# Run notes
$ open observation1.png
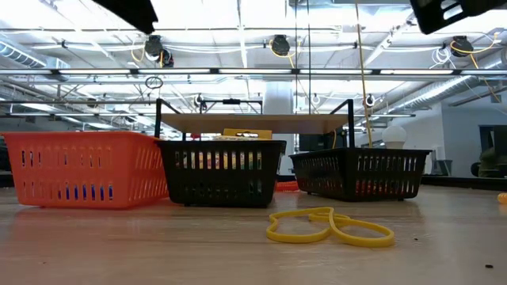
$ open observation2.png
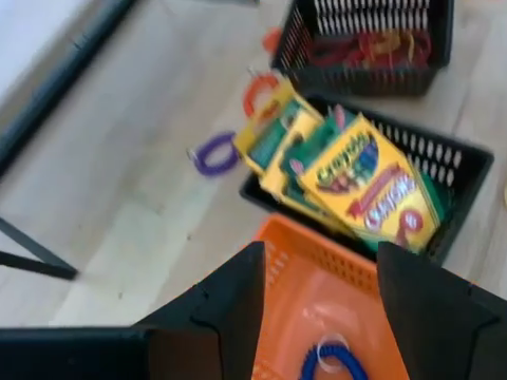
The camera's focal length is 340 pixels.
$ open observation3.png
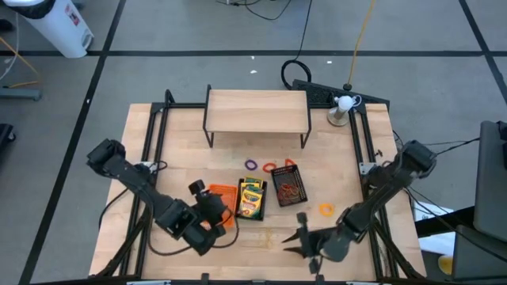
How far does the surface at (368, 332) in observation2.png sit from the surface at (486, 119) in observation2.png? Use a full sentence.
As the crow flies, the surface at (486, 119) in observation2.png to the surface at (368, 332) in observation2.png is 20.9 centimeters.
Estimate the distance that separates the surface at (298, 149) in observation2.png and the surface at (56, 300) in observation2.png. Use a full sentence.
The straight-line distance between the surface at (298, 149) in observation2.png and the surface at (56, 300) in observation2.png is 28.6 centimeters.
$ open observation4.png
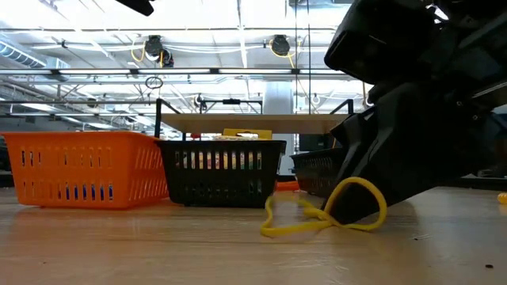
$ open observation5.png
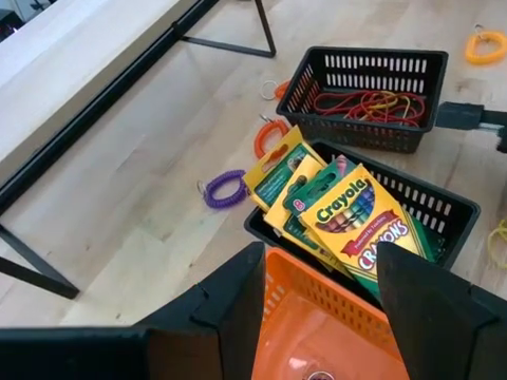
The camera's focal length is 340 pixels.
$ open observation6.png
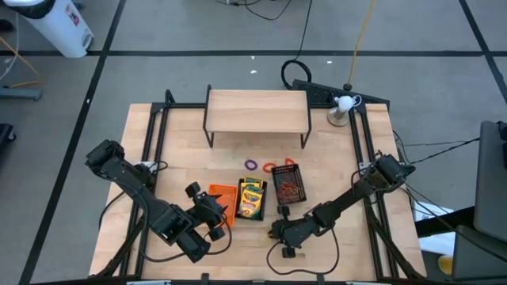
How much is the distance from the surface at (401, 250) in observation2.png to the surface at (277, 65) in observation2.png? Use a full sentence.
The real-world distance between the surface at (401, 250) in observation2.png and the surface at (277, 65) in observation2.png is approximately 26.7 centimeters.
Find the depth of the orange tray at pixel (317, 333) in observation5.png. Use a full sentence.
Measured from the camera, the orange tray at pixel (317, 333) in observation5.png is 27.1 centimeters away.
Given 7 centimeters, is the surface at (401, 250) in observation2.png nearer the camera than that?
No
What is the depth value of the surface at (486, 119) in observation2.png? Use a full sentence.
The distance between the lens and the surface at (486, 119) in observation2.png is 27.9 centimeters.
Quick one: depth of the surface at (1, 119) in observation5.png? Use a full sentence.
The range from the camera to the surface at (1, 119) in observation5.png is 31.6 centimeters.
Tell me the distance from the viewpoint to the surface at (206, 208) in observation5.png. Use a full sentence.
The photo places the surface at (206, 208) in observation5.png at a depth of 38.1 centimeters.
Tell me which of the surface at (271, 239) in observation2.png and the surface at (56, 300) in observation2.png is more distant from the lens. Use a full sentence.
Of the surface at (271, 239) in observation2.png and the surface at (56, 300) in observation2.png, the one farther from the camera is the surface at (56, 300) in observation2.png.
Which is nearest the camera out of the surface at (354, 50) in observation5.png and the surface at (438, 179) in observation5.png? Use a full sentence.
For the surface at (354, 50) in observation5.png versus the surface at (438, 179) in observation5.png, closer to the camera is the surface at (438, 179) in observation5.png.
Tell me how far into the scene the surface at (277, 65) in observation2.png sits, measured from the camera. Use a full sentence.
Measured from the camera, the surface at (277, 65) in observation2.png is 32.3 centimeters away.
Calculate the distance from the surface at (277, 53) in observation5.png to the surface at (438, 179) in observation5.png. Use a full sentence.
The actual distance between the surface at (277, 53) in observation5.png and the surface at (438, 179) in observation5.png is close to 30.2 centimeters.
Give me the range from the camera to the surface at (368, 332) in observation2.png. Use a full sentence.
The surface at (368, 332) in observation2.png appears at a camera distance of 24.2 centimeters.
